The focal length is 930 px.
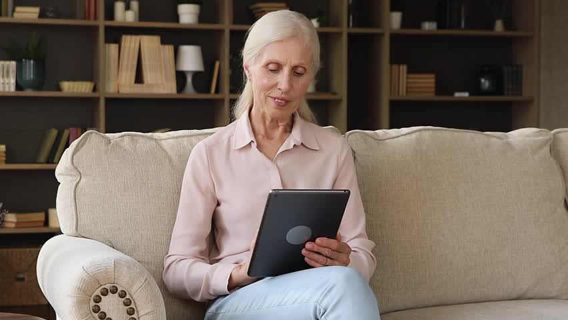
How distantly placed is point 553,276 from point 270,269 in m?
0.98

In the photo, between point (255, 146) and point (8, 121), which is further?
point (8, 121)

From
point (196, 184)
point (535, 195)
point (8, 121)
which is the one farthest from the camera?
point (8, 121)

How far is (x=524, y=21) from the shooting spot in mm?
6196

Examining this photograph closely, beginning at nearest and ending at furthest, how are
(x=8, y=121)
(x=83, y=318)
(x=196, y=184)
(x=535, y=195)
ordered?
1. (x=83, y=318)
2. (x=196, y=184)
3. (x=535, y=195)
4. (x=8, y=121)

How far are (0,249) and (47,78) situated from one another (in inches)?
43.4

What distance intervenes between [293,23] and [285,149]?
1.04ft

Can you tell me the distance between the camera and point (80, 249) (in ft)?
6.86

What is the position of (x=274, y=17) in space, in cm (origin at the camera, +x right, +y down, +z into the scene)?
(-2, -36, 235)

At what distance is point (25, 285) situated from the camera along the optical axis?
5191 millimetres

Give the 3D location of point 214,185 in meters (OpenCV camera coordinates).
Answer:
(-0.17, 0.06, 2.31)

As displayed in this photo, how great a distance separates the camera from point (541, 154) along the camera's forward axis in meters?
2.79

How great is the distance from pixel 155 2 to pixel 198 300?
151 inches

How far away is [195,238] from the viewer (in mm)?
2250

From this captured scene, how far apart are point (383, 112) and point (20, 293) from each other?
7.93ft

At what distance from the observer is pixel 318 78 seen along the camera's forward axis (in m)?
5.92

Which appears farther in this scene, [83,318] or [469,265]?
[469,265]

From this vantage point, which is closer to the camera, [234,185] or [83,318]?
[83,318]

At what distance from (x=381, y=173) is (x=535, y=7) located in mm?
3903

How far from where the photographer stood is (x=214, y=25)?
5504 millimetres

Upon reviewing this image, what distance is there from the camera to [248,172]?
91.7 inches

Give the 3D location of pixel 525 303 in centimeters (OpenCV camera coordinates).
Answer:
(66, 39, 255)

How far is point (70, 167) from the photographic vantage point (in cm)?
236
